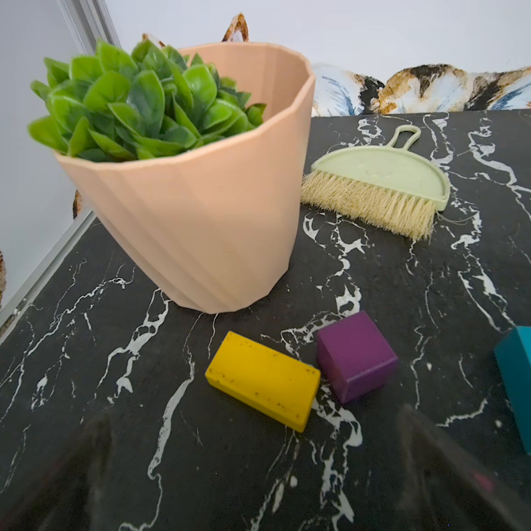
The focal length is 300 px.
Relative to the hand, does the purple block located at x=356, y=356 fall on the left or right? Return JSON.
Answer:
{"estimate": "right"}
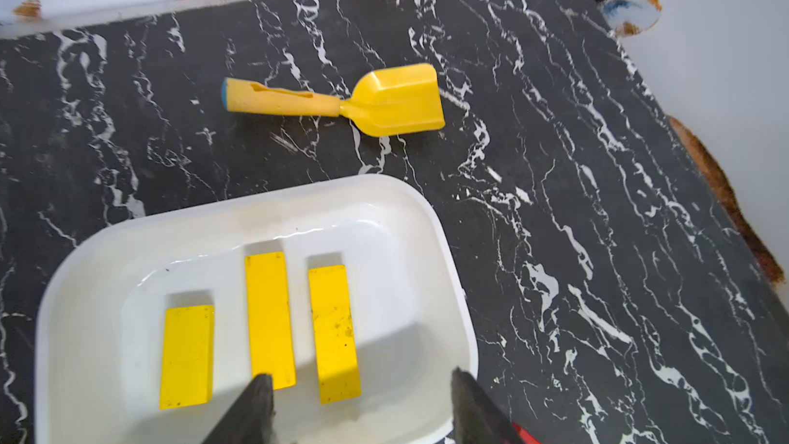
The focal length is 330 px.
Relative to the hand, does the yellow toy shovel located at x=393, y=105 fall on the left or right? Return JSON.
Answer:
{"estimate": "right"}
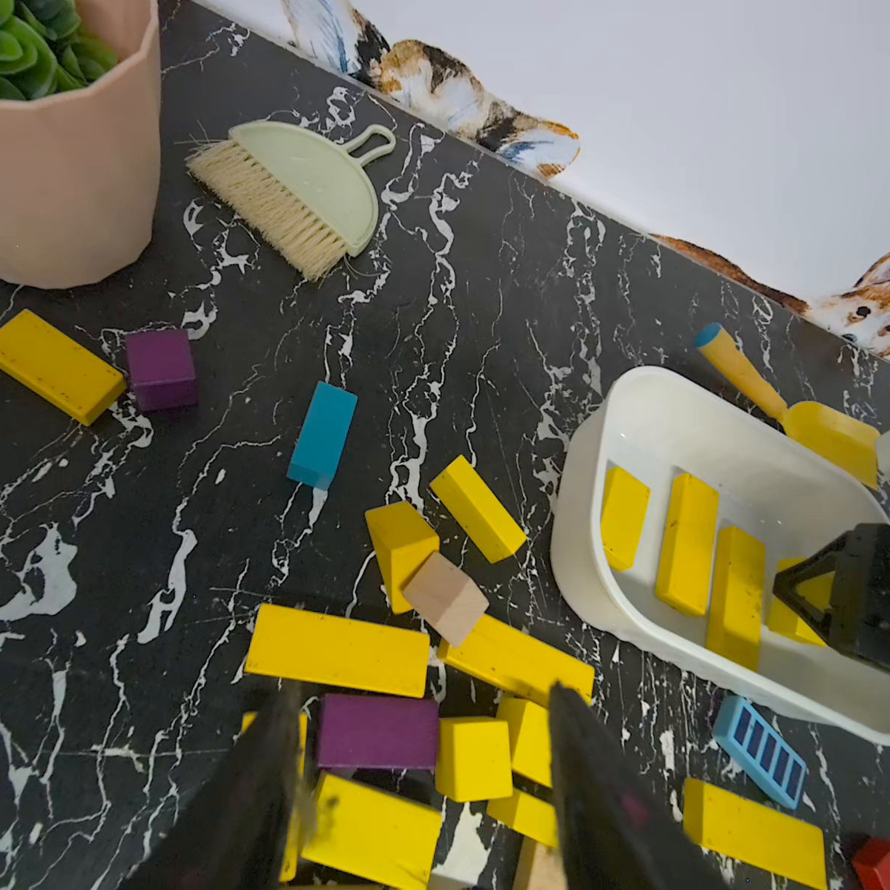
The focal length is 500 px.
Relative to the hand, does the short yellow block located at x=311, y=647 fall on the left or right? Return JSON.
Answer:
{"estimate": "left"}
